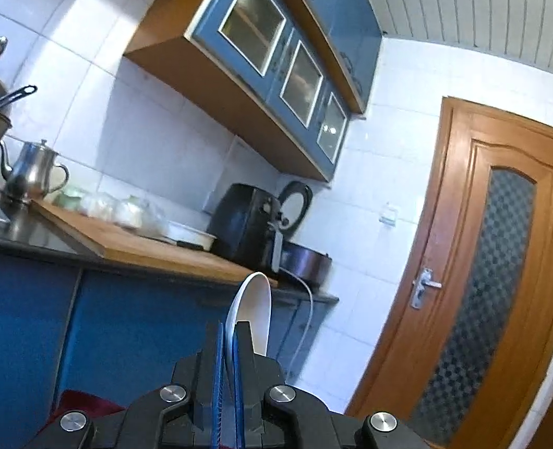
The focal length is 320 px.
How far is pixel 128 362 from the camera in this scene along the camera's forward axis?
52.7 centimetres

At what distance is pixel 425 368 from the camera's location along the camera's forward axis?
121.8 cm

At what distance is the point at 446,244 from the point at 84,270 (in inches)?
54.60

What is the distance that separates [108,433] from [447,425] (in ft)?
5.168

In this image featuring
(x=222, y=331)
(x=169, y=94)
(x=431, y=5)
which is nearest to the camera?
(x=222, y=331)

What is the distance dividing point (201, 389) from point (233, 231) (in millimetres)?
1062

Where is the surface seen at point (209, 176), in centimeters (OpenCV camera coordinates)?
(-27.4, -20.5, 131.8)

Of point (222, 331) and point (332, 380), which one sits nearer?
point (222, 331)

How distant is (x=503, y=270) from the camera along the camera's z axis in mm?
1178

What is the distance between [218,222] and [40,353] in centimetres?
84.1

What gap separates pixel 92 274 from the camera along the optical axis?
0.429 m

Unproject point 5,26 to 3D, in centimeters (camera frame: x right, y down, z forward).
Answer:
(-67.3, -54.9, 49.5)

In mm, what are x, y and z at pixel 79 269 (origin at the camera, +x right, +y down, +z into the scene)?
(-290, 64, 411)

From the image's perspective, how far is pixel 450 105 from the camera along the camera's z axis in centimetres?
144.1

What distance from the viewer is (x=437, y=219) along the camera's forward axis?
1.358 m

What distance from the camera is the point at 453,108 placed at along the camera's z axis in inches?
56.29

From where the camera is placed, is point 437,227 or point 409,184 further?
point 409,184

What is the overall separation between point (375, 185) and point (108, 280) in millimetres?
1362

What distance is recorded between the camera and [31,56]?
594mm

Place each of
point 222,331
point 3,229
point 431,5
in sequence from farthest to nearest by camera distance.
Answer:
point 431,5 → point 3,229 → point 222,331

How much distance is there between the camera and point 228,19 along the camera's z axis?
0.791 m

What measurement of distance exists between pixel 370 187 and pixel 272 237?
682 millimetres

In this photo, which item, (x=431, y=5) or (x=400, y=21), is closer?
(x=431, y=5)
